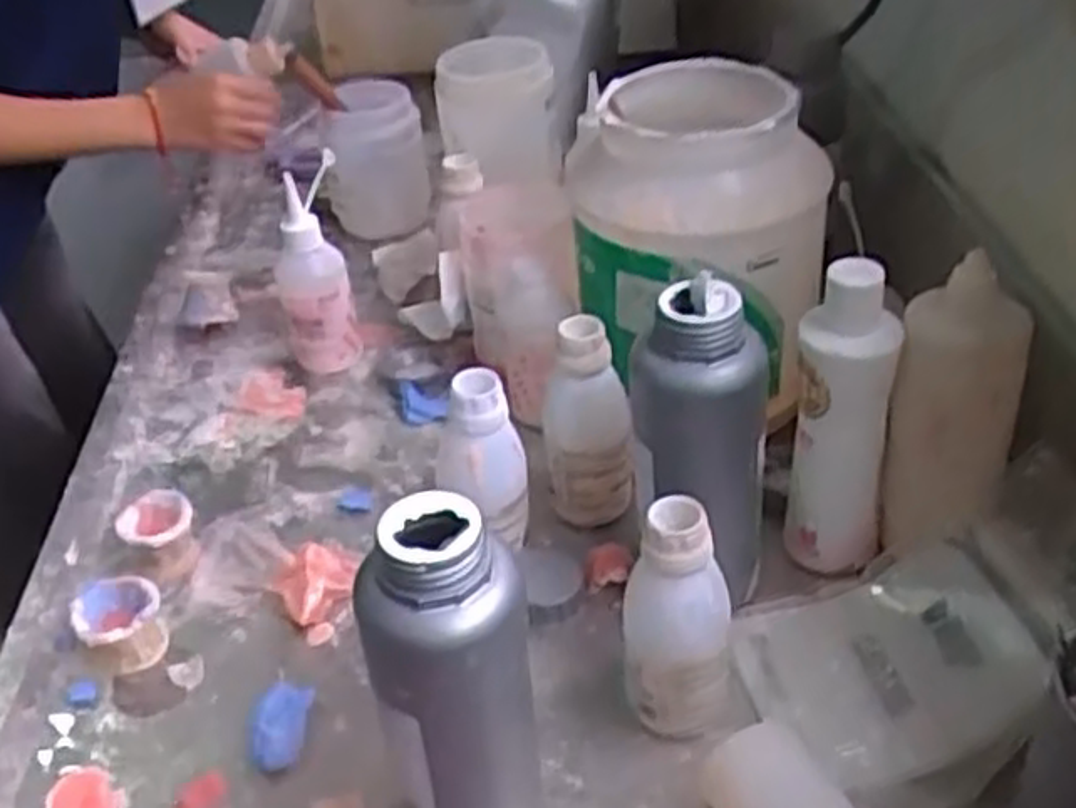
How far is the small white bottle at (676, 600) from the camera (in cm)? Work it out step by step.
Edge pixels: (676, 494), (676, 737)
Real size ≈ 11.6 cm
Size in pixels = 737 − 494 = 243 px
Focal length ≈ 1120 px
Depth = focal length × real size ÷ size in pixels = 1120 × 11.6 ÷ 243 = 53.5 cm
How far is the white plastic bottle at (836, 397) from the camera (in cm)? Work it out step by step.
Edge pixels: (857, 256), (832, 574)
Real size ≈ 16.9 cm
Size in pixels = √((857 − 832)² + (574 − 256)²) = 319 px
Depth = focal length × real size ÷ size in pixels = 1120 × 16.9 ÷ 319 = 59.3 cm
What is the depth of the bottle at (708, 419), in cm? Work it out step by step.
Edge pixels: (733, 285), (733, 607)
Real size ≈ 16.3 cm
Size in pixels = 607 − 285 = 322 px
Depth = focal length × real size ÷ size in pixels = 1120 × 16.3 ÷ 322 = 56.7 cm
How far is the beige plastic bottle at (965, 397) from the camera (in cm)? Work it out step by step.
Edge pixels: (979, 247), (938, 530)
Real size ≈ 14.8 cm
Size in pixels = √((979 − 938)² + (530 − 247)²) = 286 px
Depth = focal length × real size ÷ size in pixels = 1120 × 14.8 ÷ 286 = 58.0 cm
